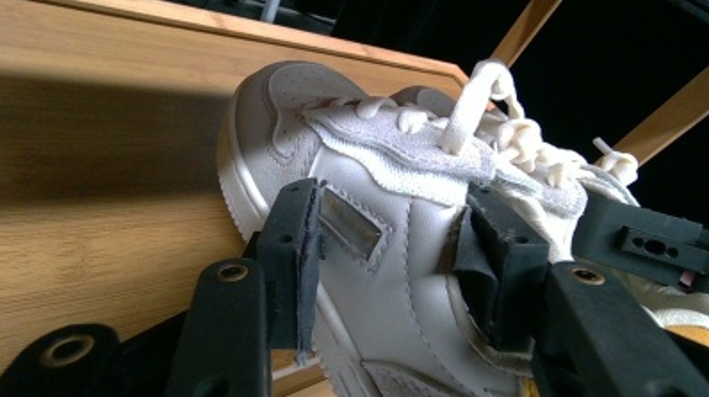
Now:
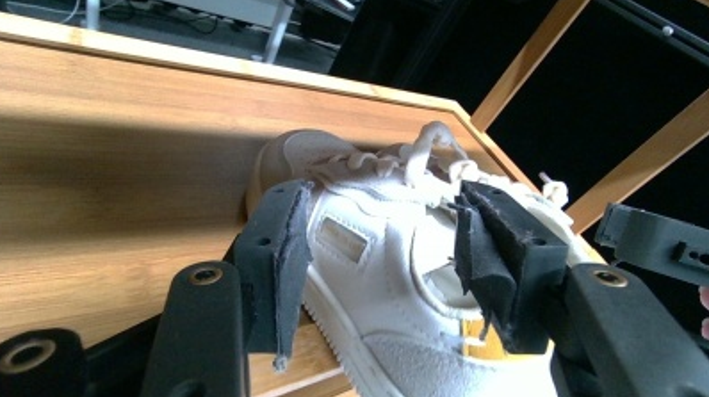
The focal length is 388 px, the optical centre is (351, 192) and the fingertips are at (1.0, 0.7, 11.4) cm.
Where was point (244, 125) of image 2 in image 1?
[217, 83]
